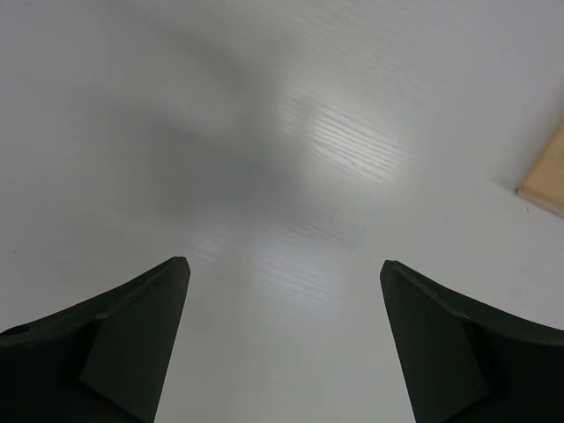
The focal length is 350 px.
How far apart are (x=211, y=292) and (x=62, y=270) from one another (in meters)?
0.116

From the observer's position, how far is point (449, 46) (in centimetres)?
23.6

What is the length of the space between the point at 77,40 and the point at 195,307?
0.208m

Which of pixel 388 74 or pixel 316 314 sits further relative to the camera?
pixel 316 314

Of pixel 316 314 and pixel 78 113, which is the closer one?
pixel 78 113

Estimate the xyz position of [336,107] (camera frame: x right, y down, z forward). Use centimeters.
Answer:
(3.4, -7.7, 24.4)

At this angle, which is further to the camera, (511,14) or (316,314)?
(316,314)

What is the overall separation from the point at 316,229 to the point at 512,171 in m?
0.162

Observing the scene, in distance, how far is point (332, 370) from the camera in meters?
0.325

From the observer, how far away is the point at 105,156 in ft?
0.793

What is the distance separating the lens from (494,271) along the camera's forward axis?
0.303 meters

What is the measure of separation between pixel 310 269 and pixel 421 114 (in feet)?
0.479

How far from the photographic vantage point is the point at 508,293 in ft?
1.022

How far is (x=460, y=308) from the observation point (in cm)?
8.8

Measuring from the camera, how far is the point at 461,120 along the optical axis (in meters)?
0.255

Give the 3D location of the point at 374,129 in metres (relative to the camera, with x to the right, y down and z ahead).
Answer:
(0.063, -0.063, 0.252)

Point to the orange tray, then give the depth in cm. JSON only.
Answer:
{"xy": [547, 181], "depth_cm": 27.7}

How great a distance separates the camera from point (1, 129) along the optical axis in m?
0.230
